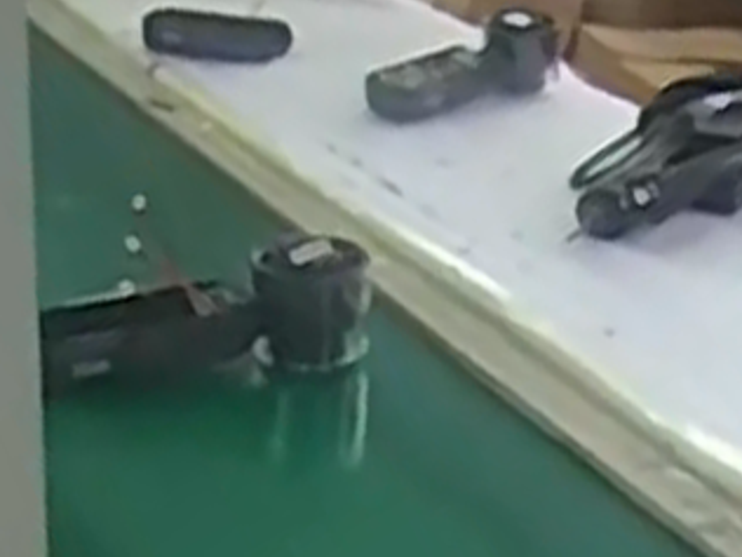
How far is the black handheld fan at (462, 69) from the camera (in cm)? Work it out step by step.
Endpoints: (364, 88), (559, 44)
Actual span ≈ 14.2 cm
Span in the image = √((559 - 364)² + (88 - 44)²) = 200 px
Focal length ≈ 1790 px
Depth = focal length × actual span / span in the image = 1790 × 14.2 / 200 = 127.1 cm
